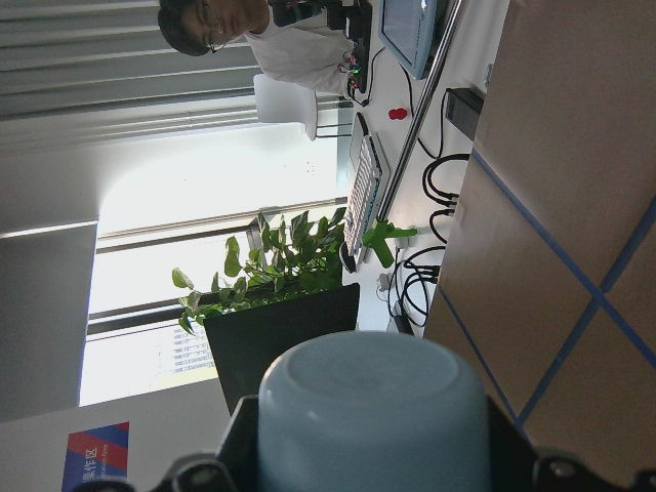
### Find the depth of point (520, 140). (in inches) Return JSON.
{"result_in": 19.1}

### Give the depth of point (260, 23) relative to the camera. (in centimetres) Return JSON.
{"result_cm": 139.5}

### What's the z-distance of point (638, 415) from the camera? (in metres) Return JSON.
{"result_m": 0.397}

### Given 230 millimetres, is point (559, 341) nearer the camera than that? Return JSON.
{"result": false}

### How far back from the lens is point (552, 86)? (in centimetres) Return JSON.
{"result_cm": 42.7}

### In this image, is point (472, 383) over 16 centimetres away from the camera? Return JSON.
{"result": false}

